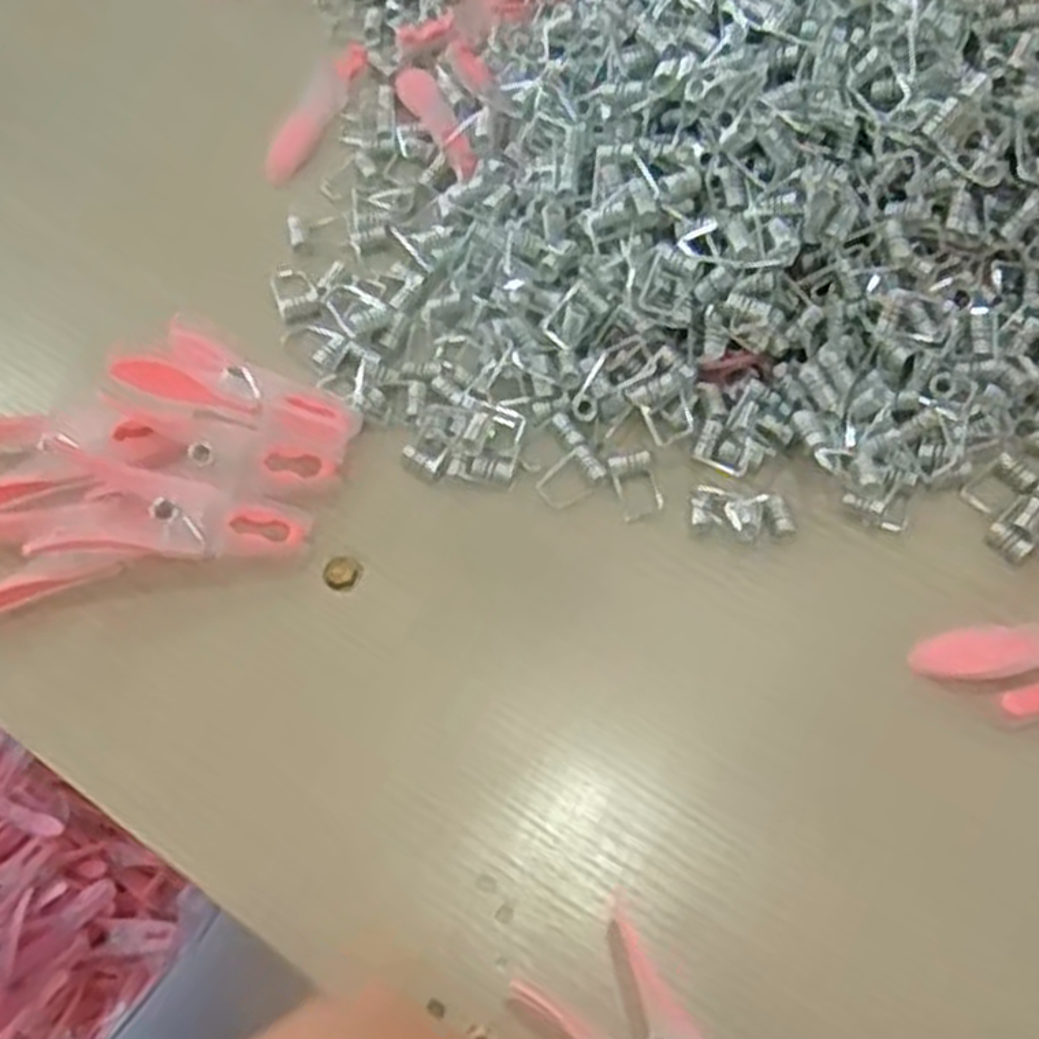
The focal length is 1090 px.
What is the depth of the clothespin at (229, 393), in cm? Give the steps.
Opposite edges: (117, 358), (343, 466)
Physical size: about 8.2 cm
Size in the image = sqrt((343 - 117)^2 + (466 - 358)^2) = 250 px
Distance = focal length * physical size / size in the image = 1090 * 8.2 / 250 = 35.8 cm
